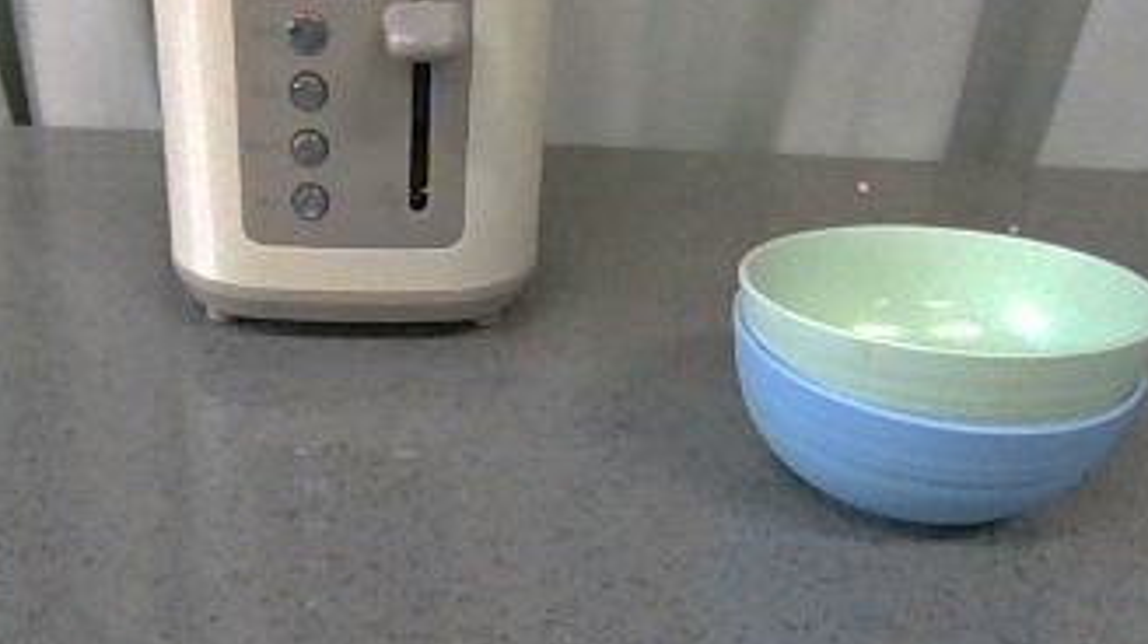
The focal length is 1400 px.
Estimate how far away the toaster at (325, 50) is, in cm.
51.6
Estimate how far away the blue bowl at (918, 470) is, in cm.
43.1
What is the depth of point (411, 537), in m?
0.46
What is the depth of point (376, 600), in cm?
42.5
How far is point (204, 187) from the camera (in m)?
0.53
